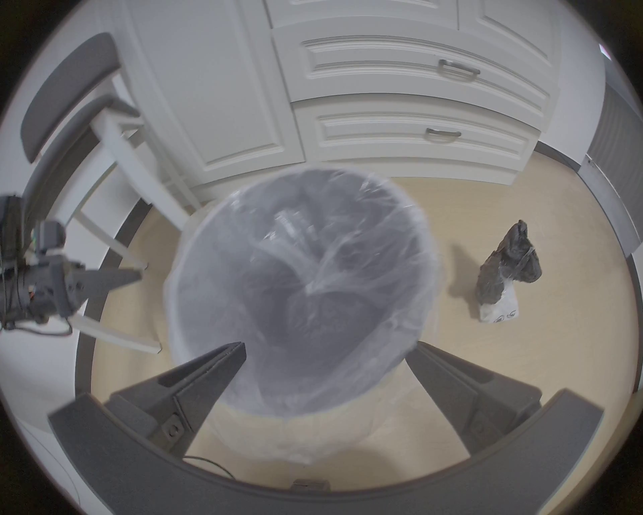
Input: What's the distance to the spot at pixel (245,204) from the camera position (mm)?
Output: Roughly 190 mm
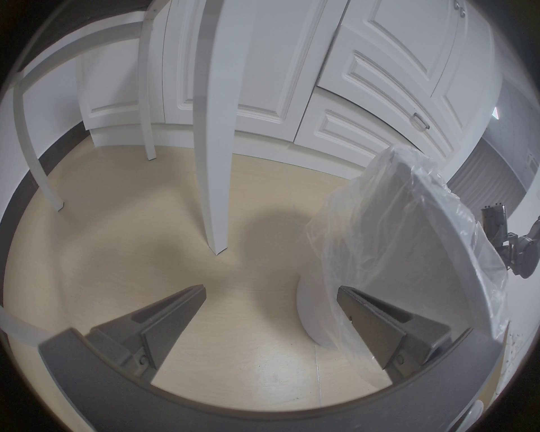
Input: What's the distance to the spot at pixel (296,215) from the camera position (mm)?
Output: Roughly 353 mm
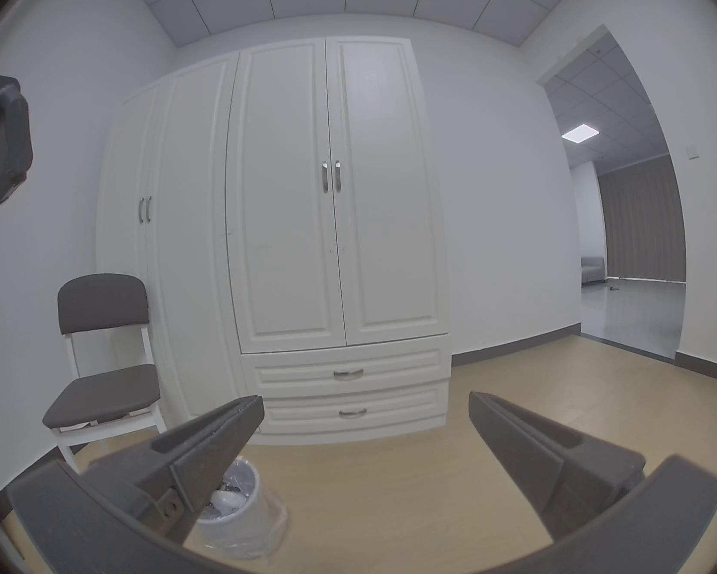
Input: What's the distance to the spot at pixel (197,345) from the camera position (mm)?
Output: Roughly 751 mm
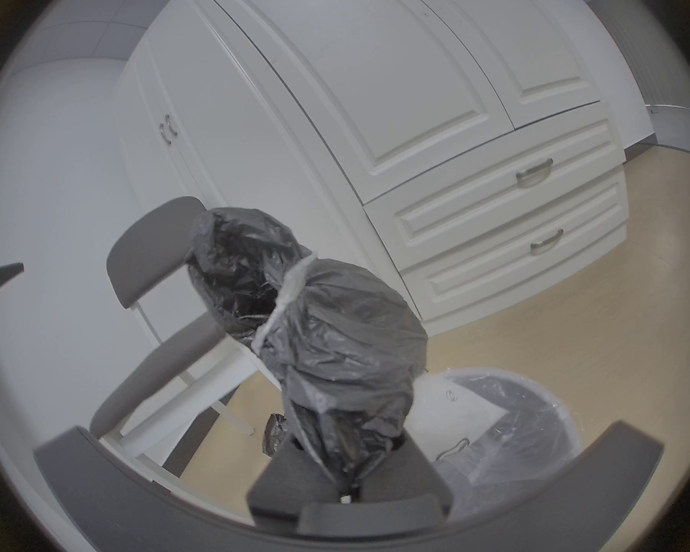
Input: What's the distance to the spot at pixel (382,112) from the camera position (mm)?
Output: Roughly 336 mm
